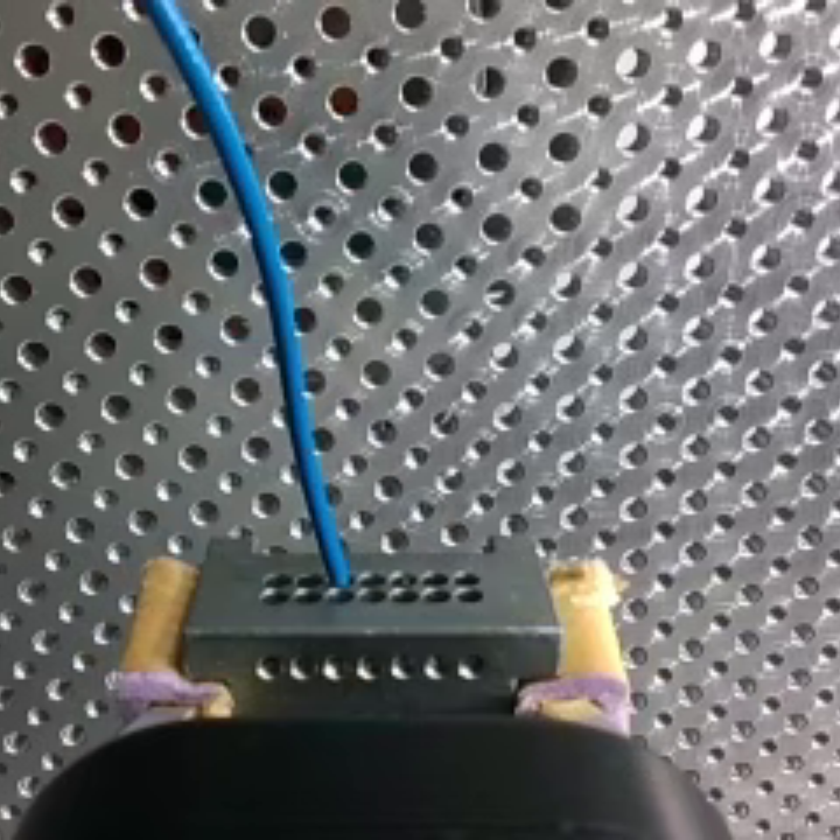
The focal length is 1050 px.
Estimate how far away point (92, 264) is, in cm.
29.9
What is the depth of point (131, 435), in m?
0.32
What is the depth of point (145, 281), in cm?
30.4
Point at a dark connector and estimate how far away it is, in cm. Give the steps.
Pixel: (369, 614)
Edge pixels: (183, 628), (558, 628)
Span in the image = 558 − 183 = 375 px
Physical span ≈ 3.5 cm
Distance from the camera = focal length × physical span / span in the image = 1050 × 3.5 / 375 = 9.8 cm
